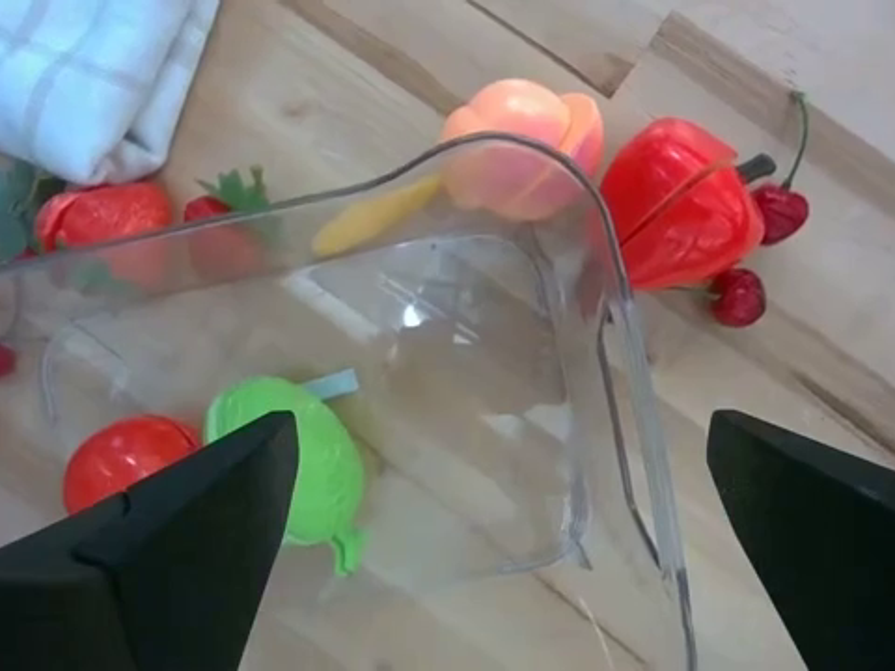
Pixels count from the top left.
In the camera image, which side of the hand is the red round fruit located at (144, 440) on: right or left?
left

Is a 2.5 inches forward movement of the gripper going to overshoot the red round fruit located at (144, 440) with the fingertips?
no

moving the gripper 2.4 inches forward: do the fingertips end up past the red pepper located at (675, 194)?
no

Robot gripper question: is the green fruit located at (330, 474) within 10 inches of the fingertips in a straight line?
yes

